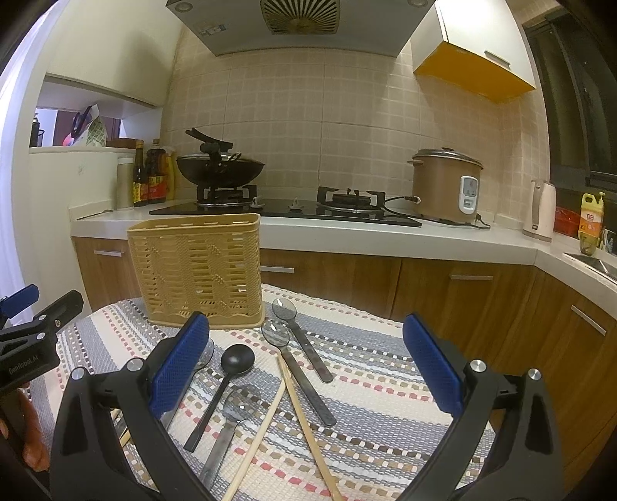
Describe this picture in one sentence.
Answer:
An open gripper with blue pads faces a kitchen where spoons, chopsticks and a tan plastic basket sit on a patterned woven cloth, with wooden cabinets, a gas stove and appliances behind.
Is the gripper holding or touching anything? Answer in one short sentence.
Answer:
The gripper is open and isn't holding anything.
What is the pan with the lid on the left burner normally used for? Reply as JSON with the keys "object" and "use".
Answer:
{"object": "wok", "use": "frying and stir-frying food"}
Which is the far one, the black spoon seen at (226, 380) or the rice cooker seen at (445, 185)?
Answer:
rice cooker
